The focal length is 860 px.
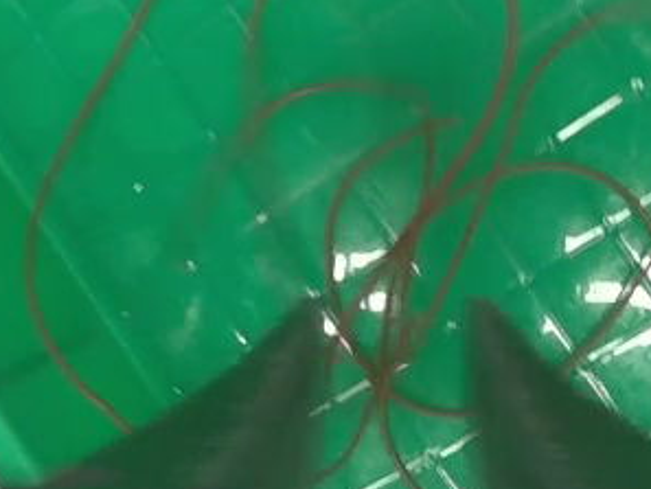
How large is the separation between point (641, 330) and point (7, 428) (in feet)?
0.530

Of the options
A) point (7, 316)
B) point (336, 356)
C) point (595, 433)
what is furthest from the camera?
point (336, 356)

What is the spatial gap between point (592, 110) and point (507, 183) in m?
0.030

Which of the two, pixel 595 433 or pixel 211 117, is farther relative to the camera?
pixel 211 117

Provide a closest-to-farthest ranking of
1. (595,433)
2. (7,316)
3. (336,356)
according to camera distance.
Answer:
(595,433)
(7,316)
(336,356)

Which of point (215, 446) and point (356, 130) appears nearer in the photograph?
point (215, 446)

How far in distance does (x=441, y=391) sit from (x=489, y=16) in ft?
0.344

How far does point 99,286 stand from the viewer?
25.5 cm

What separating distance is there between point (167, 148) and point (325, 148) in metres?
0.046

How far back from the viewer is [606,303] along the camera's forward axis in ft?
0.751

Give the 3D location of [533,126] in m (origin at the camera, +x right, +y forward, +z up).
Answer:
(0.057, 0.229, 0.032)

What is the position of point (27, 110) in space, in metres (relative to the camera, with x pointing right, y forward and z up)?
(-0.086, 0.256, 0.039)

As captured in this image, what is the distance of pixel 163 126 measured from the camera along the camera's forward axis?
25.1 cm

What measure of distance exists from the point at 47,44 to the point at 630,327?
18.5 centimetres

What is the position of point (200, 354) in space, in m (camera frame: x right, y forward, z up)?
(-0.036, 0.253, -0.032)

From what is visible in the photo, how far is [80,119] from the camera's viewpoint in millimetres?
254

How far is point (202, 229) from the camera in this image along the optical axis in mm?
251

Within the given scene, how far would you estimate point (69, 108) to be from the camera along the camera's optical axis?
255 millimetres

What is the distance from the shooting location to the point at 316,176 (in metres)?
0.243

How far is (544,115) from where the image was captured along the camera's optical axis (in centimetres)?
22.8

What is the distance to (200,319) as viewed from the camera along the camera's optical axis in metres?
0.253

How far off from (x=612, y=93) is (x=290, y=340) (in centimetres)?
12.5

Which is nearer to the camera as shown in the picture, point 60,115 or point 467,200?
point 467,200
